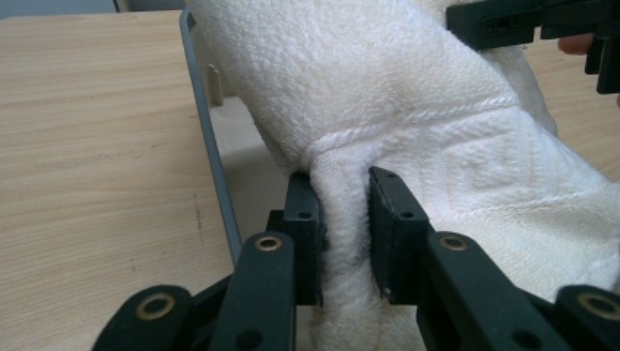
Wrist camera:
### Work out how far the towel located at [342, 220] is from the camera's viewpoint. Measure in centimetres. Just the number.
9

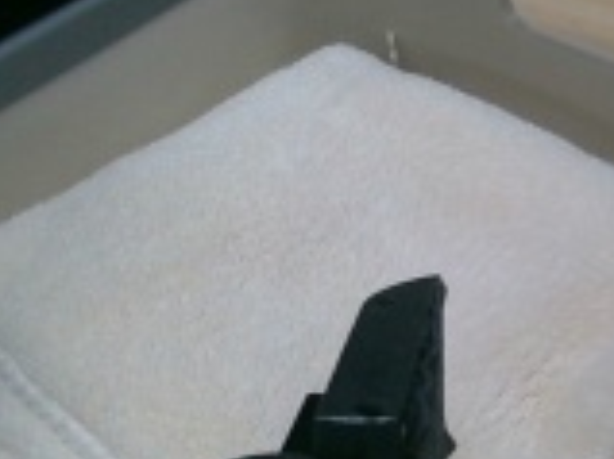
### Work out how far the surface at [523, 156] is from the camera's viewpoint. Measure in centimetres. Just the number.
19

